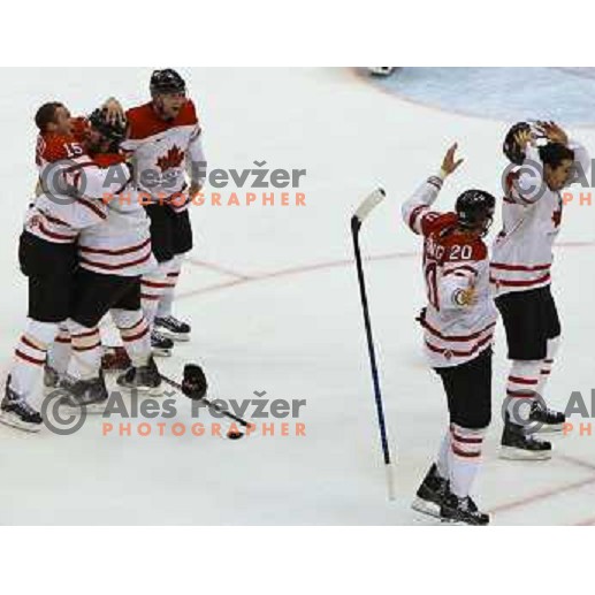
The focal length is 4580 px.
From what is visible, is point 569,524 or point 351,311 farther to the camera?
point 351,311

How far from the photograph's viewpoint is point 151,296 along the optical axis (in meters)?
17.2

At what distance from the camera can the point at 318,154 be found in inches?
893

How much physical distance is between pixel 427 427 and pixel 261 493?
1264 millimetres

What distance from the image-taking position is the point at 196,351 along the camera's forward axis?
57.9ft

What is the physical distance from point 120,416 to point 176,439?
16.6 inches

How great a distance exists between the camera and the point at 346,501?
1494cm

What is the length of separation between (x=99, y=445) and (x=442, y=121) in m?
8.08

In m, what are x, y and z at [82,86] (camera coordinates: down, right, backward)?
(-1.15, -1.17, -24.95)

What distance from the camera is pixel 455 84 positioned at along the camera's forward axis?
24955mm

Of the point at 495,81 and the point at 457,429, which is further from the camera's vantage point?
the point at 495,81

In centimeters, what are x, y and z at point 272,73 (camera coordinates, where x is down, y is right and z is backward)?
(-126, -14, -2572)

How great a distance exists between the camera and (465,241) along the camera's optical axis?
14.2 meters

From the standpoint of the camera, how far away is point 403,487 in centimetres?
1516

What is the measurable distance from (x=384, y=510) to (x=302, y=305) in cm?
391

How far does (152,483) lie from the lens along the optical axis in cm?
1524

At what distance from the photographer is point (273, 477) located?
15328 mm

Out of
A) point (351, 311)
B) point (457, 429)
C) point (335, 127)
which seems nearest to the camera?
point (457, 429)

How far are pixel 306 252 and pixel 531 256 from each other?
14.6ft

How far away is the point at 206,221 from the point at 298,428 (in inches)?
186

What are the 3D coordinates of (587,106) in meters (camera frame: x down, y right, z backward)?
(-1.00, 1.52, -24.07)

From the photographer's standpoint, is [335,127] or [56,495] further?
[335,127]

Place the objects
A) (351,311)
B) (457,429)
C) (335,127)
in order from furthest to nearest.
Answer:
(335,127), (351,311), (457,429)
